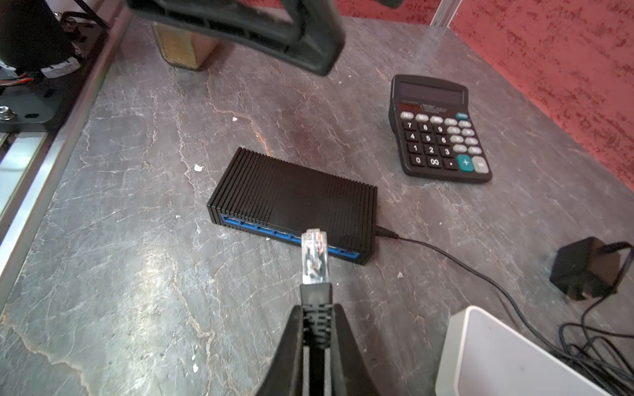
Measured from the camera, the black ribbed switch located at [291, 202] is eight inches away.
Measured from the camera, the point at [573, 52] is sixteen inches away.
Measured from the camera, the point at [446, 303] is eight inches away.
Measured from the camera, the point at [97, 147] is nine inches away.
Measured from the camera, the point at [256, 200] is seven inches away.
